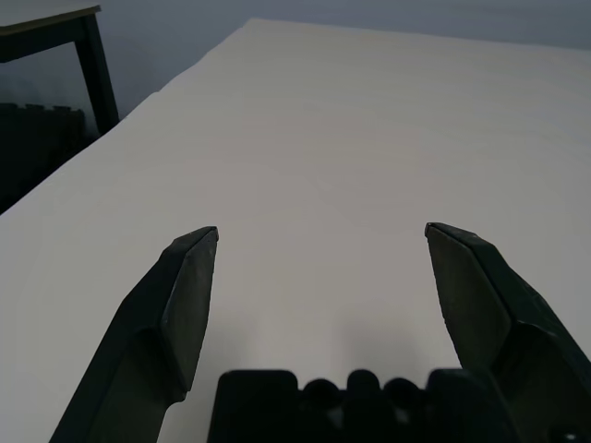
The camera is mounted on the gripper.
What's the camera depth reading for pixel (283, 157) (mm)?
326 millimeters

What's the camera depth reading for pixel (483, 305) (mm)?
87 millimeters

What's the camera depth reading for pixel (164, 305) (mm)?
76 millimeters

What's the camera depth reading for pixel (481, 392) (mm)?
60 millimeters

What's the camera depth reading for pixel (377, 24) (mm)?
736 millimeters

What's the camera depth reading for pixel (383, 139) (mm)?
361 millimeters

Please tell me the depth of pixel (57, 184) as seen from the camera. Measure in mm.
278 millimeters

In the actual world, pixel (164, 305) is how far from pixel (283, 157) (mm)?
262 millimeters

